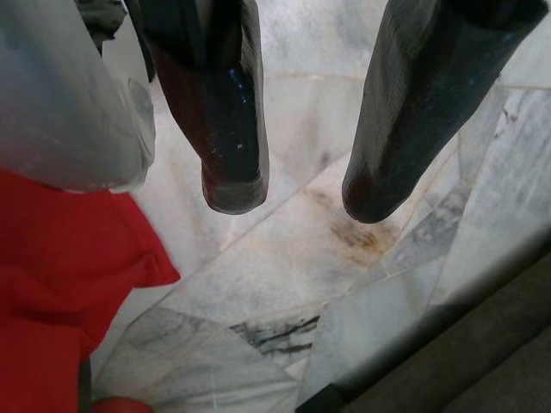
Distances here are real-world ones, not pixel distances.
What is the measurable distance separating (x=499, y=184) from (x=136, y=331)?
0.834 metres

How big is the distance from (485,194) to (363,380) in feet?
1.813

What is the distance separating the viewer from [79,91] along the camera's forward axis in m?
0.145

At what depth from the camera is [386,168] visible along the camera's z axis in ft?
0.230

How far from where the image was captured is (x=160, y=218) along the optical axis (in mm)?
587

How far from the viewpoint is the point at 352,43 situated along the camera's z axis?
1.797 feet

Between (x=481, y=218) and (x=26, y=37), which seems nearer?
(x=26, y=37)

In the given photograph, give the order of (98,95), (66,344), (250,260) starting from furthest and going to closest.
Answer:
(250,260) > (66,344) > (98,95)

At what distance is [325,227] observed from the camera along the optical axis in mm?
676

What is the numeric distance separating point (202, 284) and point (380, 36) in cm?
63.3

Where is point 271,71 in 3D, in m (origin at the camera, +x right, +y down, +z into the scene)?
(-0.012, -0.221, 0.536)

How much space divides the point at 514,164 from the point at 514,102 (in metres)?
0.139

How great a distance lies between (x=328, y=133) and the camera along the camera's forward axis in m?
0.599

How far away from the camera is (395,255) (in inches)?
29.61

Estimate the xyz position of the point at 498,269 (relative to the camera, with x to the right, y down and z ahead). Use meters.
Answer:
(0.554, 0.148, 0.853)

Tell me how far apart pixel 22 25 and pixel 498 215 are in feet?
2.965

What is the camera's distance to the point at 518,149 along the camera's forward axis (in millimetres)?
725

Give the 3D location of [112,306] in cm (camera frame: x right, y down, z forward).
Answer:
(-24.5, 14.1, 49.6)

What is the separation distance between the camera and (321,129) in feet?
1.944

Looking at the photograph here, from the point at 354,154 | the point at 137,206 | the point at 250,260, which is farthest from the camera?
the point at 250,260

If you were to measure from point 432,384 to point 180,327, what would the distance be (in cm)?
54.8

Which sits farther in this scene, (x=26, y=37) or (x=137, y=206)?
(x=137, y=206)

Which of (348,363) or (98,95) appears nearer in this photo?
(98,95)
